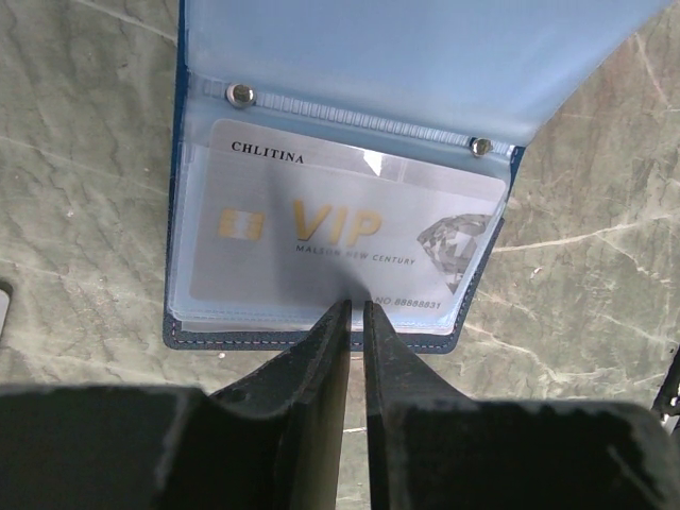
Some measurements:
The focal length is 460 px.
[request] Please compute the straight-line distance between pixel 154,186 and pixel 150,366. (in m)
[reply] Approx. 0.062m.
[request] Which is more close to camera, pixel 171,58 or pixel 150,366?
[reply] Pixel 171,58.
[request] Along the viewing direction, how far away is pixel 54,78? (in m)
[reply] Approx. 0.118m.
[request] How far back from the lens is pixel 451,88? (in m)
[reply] Approx. 0.123m.
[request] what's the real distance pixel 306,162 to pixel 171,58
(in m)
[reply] Approx. 0.043m.
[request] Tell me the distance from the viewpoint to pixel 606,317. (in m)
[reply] Approx. 0.187m.
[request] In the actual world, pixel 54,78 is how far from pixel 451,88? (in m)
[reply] Approx. 0.100m.
